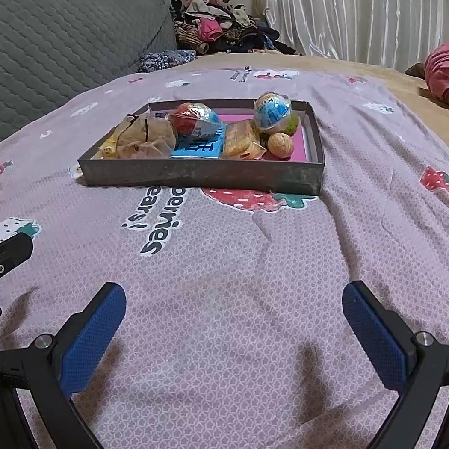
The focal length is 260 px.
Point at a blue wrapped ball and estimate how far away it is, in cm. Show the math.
Pixel: (272, 111)
Edges: (253, 113), (292, 113)
Size in pixels = 292 - 253 = 39 px
True size: about 4.8 cm
Distance = focal length * true size / size in pixels = 260 * 4.8 / 39 = 32.0 cm
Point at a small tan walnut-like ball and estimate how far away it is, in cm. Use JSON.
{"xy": [280, 144], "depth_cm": 30.4}
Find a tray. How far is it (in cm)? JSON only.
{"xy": [203, 172], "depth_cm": 27.7}
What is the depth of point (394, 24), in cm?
177.9
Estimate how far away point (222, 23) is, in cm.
158.1
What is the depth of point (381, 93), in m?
0.592
